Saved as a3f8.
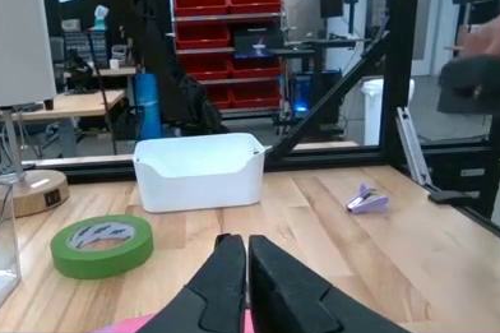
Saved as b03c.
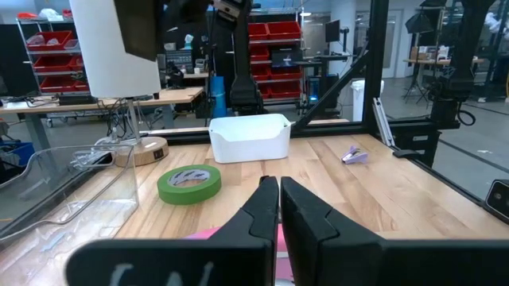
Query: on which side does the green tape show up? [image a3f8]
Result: left
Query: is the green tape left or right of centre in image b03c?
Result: left
